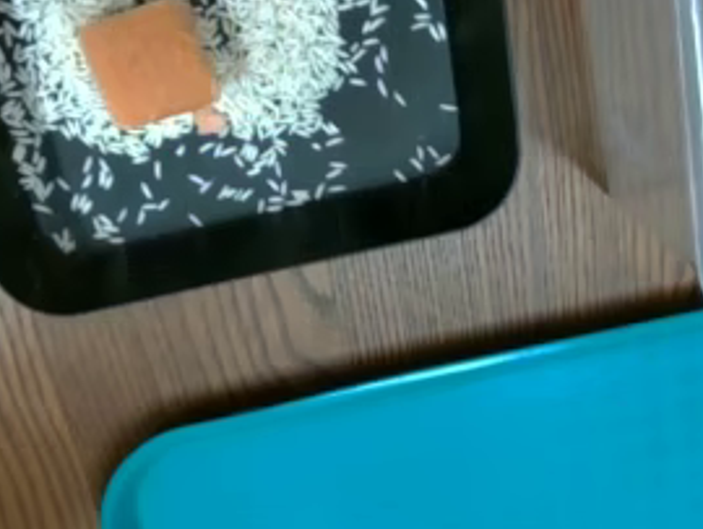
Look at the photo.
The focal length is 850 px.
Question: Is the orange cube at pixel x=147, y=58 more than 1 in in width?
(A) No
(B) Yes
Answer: B

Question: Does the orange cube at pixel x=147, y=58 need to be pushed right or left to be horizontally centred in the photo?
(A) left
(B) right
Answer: B

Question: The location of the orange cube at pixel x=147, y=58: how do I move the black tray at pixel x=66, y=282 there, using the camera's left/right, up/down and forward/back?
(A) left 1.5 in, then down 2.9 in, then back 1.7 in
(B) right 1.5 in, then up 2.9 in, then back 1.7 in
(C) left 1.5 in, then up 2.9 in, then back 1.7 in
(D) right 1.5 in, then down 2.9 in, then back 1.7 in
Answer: B

